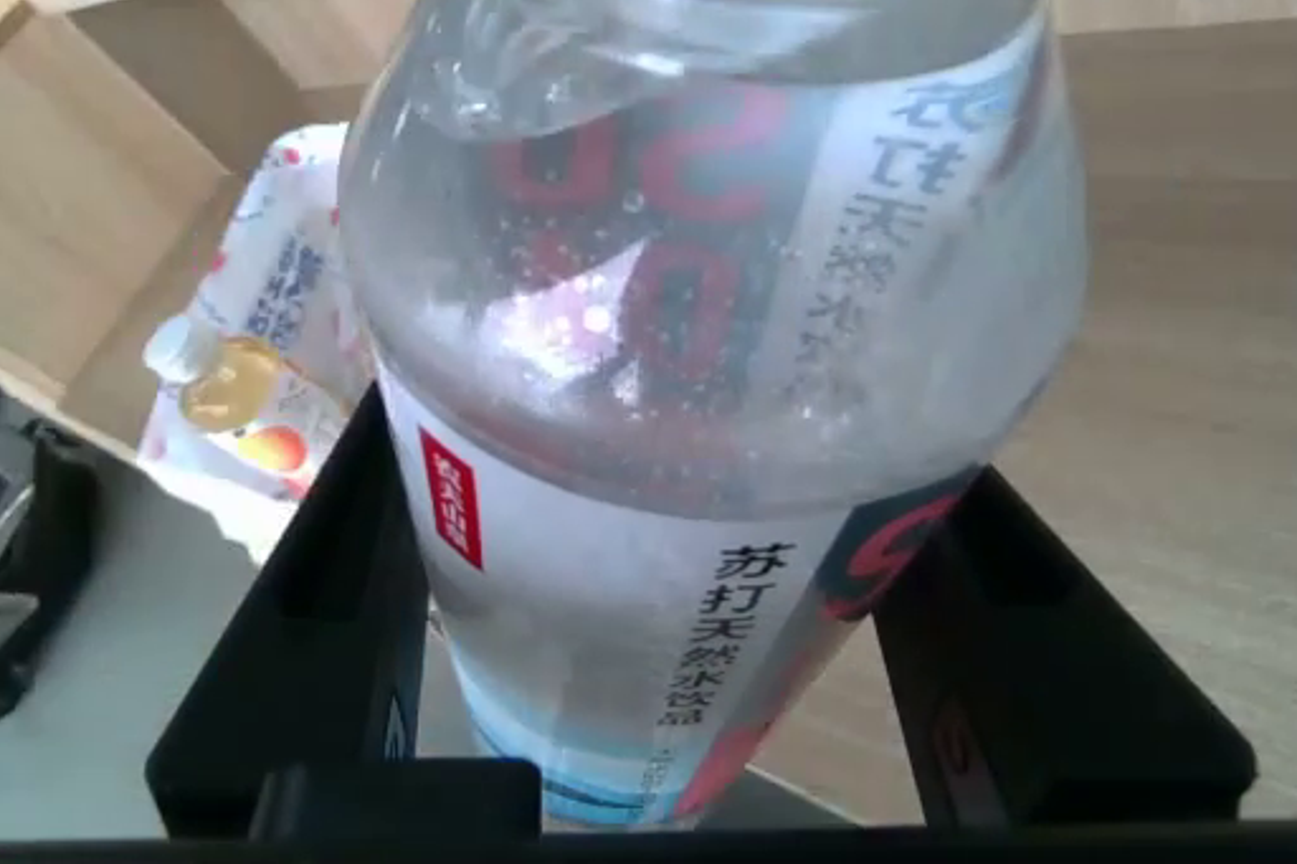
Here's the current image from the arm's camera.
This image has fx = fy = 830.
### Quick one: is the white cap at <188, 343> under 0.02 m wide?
no

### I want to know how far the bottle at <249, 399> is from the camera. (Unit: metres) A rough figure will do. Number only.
0.50

